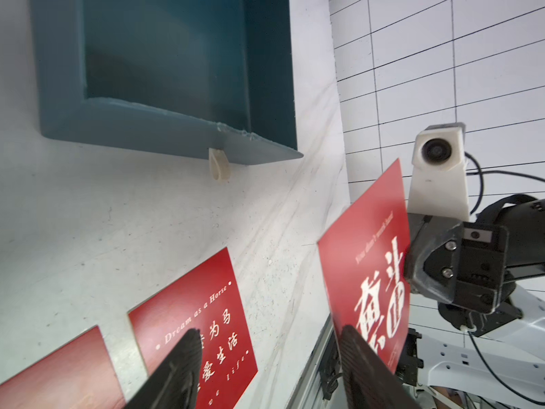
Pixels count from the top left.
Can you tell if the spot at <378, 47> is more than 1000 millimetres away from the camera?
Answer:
No.
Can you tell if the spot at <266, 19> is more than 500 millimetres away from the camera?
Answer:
No.
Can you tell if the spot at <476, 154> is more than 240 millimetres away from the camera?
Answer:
Yes.
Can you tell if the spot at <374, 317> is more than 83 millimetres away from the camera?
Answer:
Yes.
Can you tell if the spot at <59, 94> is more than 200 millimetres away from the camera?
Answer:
No.
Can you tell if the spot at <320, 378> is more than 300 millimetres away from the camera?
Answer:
Yes.
